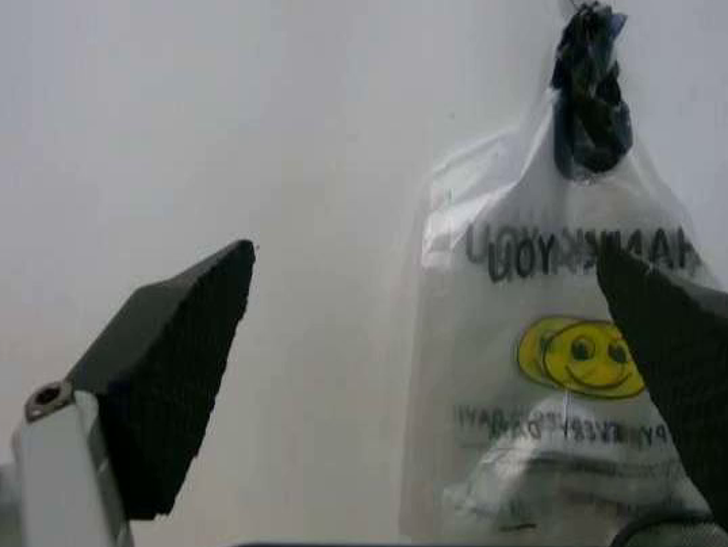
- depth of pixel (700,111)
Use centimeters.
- It's 44.7 centimeters away.
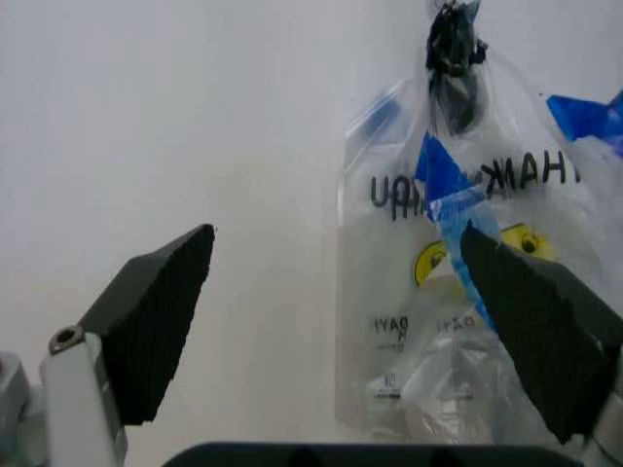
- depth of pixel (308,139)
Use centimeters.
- It's 42.7 centimeters away.
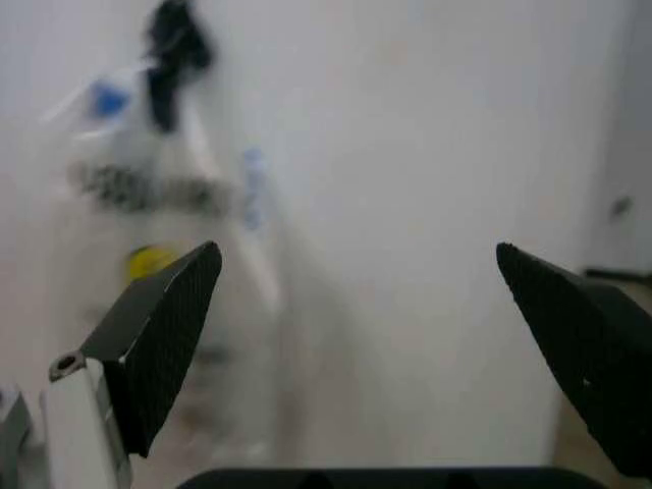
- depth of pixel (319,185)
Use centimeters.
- It's 40.1 centimeters away.
